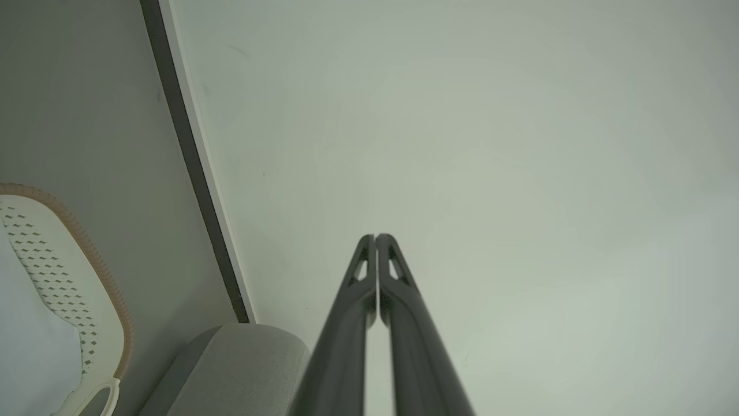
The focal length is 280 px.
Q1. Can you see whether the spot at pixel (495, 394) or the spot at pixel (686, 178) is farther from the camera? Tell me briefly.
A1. Farther: the spot at pixel (495, 394)

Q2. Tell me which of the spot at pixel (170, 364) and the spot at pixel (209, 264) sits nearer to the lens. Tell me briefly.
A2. The closer one is the spot at pixel (170, 364).

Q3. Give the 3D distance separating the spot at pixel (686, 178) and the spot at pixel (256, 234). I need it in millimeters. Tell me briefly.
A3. Close to 1176 millimetres.

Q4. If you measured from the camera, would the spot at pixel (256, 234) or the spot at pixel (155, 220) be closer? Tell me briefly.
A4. It looks like the spot at pixel (155, 220) is nearer.

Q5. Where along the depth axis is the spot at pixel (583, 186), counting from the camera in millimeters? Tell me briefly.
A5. I'd estimate 718 millimetres.

